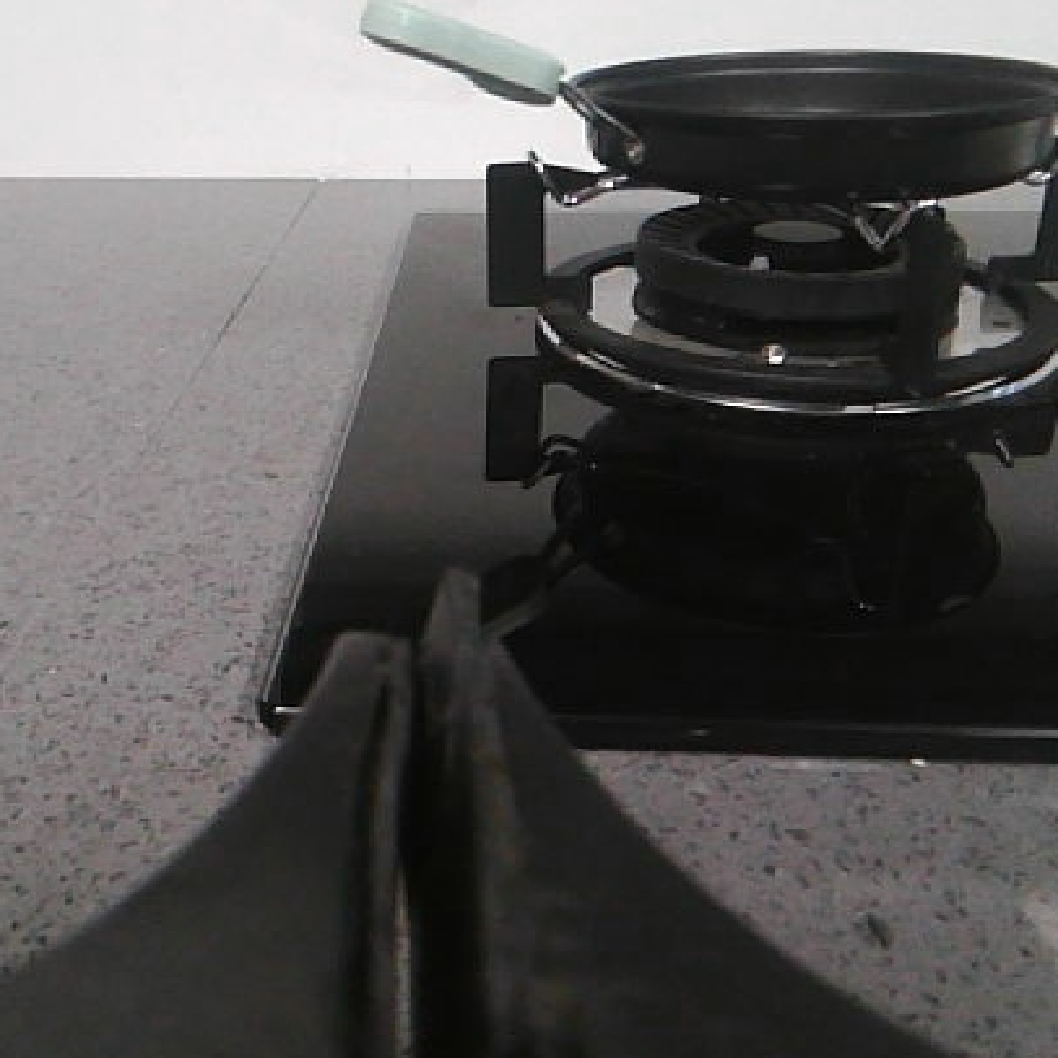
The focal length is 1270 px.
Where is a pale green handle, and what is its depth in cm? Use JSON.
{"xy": [497, 63], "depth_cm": 37.7}
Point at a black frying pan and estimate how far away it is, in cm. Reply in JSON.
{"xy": [739, 123], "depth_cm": 36.8}
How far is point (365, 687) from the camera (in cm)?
10.8
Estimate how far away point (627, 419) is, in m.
0.389
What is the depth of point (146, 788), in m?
0.237
